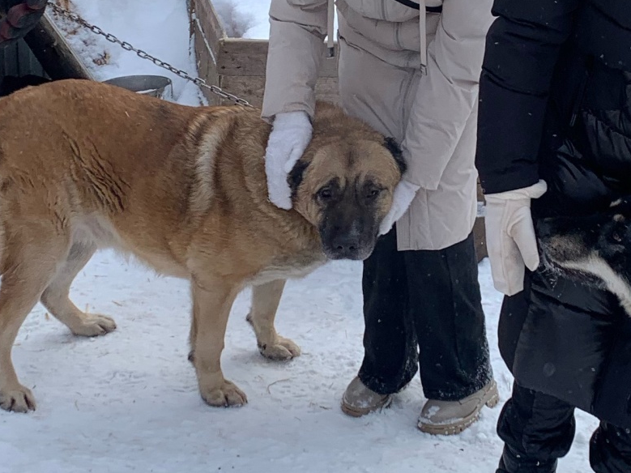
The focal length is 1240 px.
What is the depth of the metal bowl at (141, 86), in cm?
657.4
